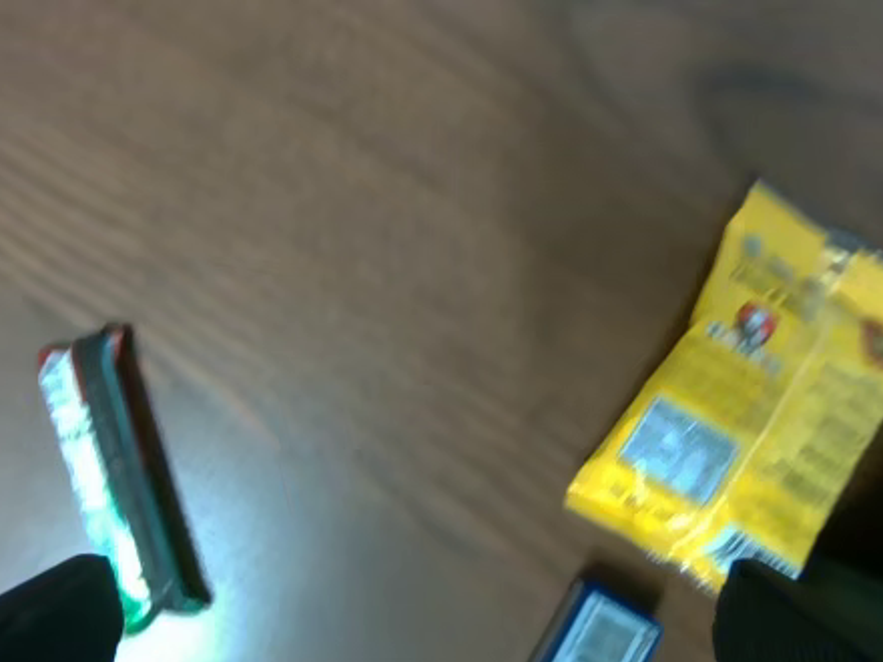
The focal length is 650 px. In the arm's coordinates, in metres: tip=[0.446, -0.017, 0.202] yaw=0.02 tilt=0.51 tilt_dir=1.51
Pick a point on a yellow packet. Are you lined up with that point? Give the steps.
Yellow packet: pixel (713, 478)
Going straight down, the gripper lands at: (389, 455)
Gap right in the picture ~ 0.140 m
Gap up in the picture ~ -0.007 m
Picture right, in the arm's axes = (cos(yaw), sin(yaw)) = (cos(0.02), sin(0.02)) = (1.000, 0.020)
Picture up, in the arm's axes = (-sin(yaw), cos(yaw)) = (-0.020, 1.000)
Move = gap right * picture right + gap up * picture up = 0.140 * (1.000, 0.020) + (-0.007) * (-0.020, 1.000) = (0.140, -0.004) m
New position = tip + move = (0.446, -0.017) + (0.140, -0.004) = (0.586, -0.021) m
Length of the move = sqrt(0.140**2 + (-0.004)**2) = 0.140 m
Lined up (within 0.02 m)? 0.140 >= 0.02, so no
